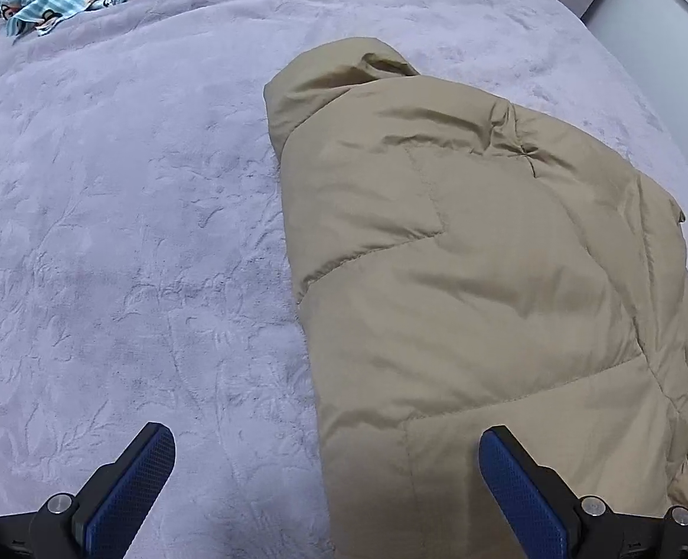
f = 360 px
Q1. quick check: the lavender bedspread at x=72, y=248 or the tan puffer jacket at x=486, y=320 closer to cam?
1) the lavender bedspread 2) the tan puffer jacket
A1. 2)

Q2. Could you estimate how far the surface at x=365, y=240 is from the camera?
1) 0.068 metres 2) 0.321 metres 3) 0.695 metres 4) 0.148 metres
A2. 4)

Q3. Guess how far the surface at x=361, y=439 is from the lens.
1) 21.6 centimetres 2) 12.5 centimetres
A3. 2)

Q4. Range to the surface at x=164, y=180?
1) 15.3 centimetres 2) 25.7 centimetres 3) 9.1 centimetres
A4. 2)

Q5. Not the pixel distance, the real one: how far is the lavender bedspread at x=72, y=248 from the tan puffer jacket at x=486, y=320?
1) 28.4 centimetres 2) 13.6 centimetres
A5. 1)

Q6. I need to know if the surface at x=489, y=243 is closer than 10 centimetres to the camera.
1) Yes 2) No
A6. 2)

